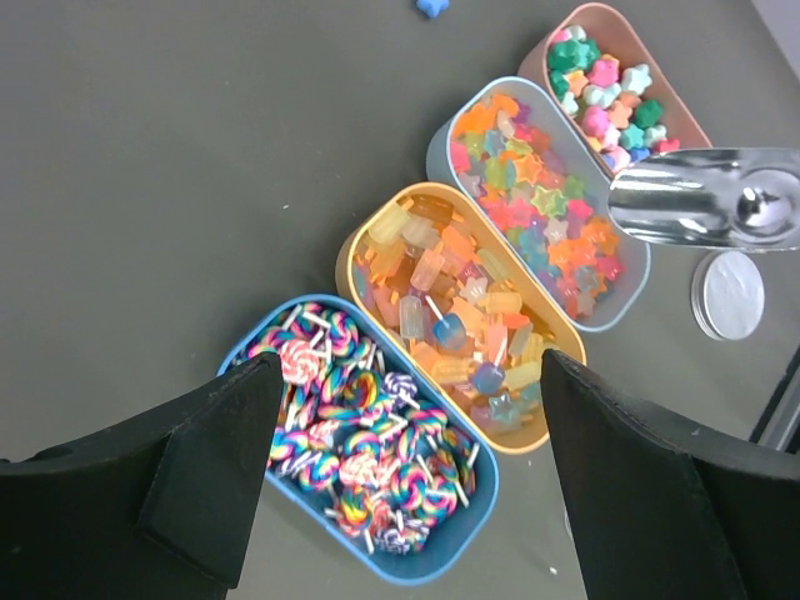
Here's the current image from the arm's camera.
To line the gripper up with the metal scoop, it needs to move 18 cm to the right.
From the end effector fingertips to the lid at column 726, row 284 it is 43 cm.
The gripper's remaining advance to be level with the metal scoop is 15 cm.
